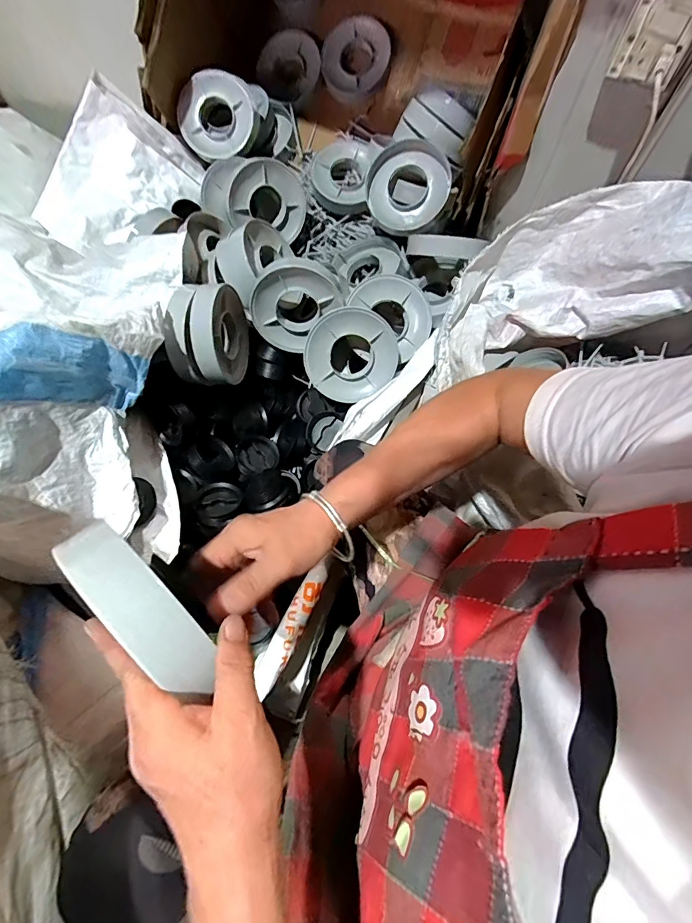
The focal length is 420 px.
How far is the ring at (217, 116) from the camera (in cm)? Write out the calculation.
Opposite edges: (211, 69), (211, 163)
True span ≈ 19.8 cm
Apparent span = 163 - 69 = 94 px
Distance = focal length × true span / apparent span = 420 × 19.8 / 94 = 88.5 cm
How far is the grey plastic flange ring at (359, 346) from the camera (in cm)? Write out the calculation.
Opposite edges: (350, 307), (350, 405)
True span ≈ 16.5 cm
Apparent span = 405 - 307 = 98 px
Distance = focal length × true span / apparent span = 420 × 16.5 / 98 = 70.7 cm
